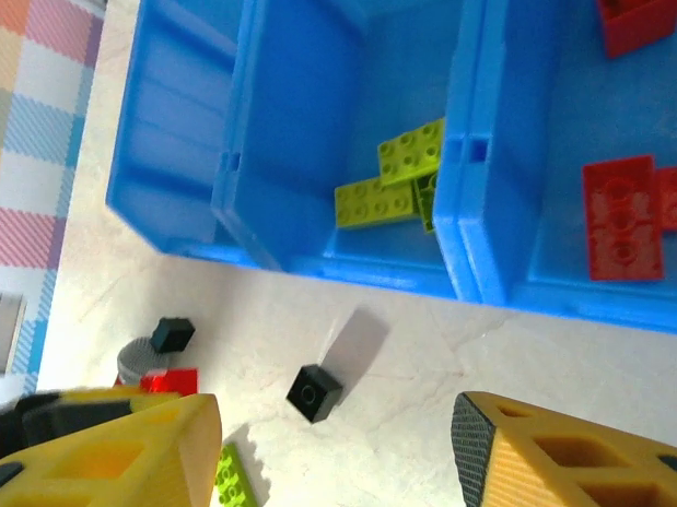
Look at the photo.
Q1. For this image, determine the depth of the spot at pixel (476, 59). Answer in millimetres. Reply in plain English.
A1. I'd estimate 189 millimeters.

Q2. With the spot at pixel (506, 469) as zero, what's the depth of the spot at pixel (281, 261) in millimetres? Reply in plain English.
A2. The spot at pixel (281, 261) is farther by 235 millimeters.

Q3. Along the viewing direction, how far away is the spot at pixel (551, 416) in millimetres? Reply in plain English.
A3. I'd estimate 77 millimeters.

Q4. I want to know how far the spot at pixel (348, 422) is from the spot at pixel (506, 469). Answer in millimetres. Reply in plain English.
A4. Around 281 millimeters.

